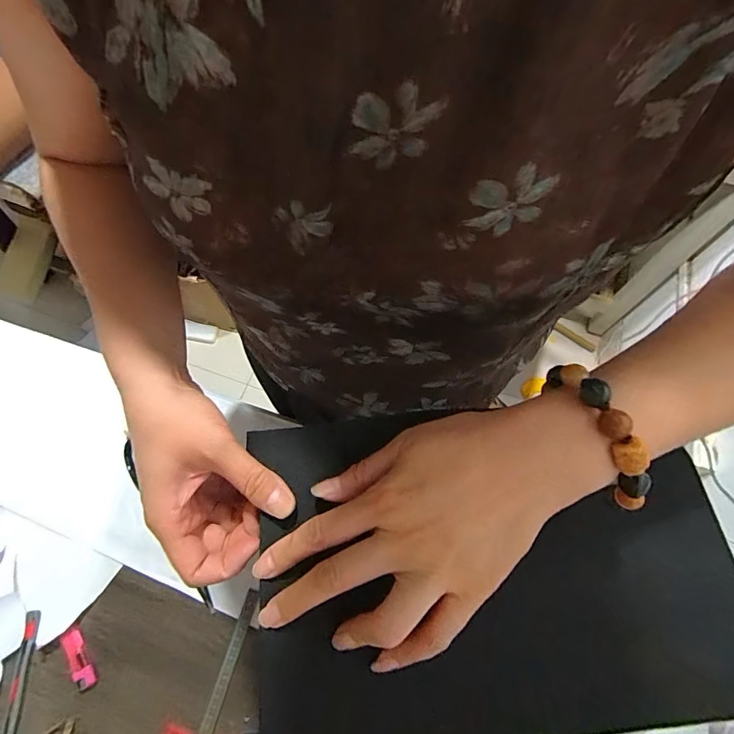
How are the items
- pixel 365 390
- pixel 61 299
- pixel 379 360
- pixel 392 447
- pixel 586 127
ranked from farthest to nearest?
pixel 61 299, pixel 365 390, pixel 379 360, pixel 392 447, pixel 586 127

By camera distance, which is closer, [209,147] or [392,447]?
[209,147]

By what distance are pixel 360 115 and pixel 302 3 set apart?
41mm

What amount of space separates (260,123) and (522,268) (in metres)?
0.13

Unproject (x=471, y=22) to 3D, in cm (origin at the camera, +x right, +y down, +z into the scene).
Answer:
(3.4, -11.2, 14.2)

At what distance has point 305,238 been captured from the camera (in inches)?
8.22

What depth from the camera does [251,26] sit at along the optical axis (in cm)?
15.1

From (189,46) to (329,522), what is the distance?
0.735ft

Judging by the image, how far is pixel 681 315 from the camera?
268mm

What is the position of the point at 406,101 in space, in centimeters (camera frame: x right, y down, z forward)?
(1.5, -9.9, 16.1)

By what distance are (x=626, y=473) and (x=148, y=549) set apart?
573 mm

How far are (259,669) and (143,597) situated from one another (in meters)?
0.17

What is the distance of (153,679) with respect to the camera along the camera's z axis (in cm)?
48.5

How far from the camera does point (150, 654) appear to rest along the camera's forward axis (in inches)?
19.53

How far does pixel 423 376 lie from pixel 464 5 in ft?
0.79

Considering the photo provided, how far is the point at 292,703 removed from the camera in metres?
0.48

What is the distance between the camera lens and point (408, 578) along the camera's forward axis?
0.681ft

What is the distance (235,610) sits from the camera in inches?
20.50

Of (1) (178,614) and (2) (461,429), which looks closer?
(2) (461,429)

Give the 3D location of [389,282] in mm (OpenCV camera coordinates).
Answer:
(12, -46, 232)

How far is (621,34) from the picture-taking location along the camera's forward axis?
0.476ft

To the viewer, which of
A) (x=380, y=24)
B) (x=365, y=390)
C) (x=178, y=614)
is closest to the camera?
(x=380, y=24)

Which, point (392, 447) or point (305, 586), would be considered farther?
point (392, 447)
